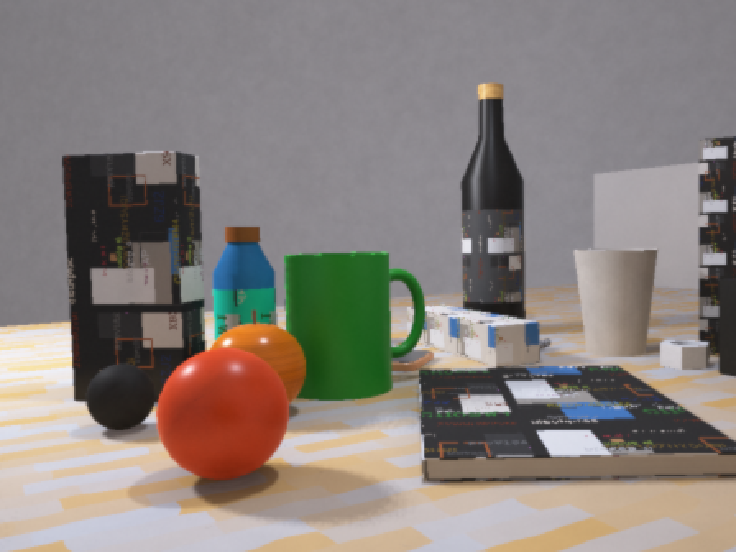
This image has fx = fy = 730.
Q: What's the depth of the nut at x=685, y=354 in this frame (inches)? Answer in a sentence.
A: The z-distance from the camera to the nut at x=685, y=354 is 24.5 inches.
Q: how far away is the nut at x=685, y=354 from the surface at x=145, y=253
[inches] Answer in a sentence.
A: The vector from the surface at x=145, y=253 to the nut at x=685, y=354 has a length of 18.0 inches.
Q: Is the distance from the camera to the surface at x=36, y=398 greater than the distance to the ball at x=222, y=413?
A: Yep
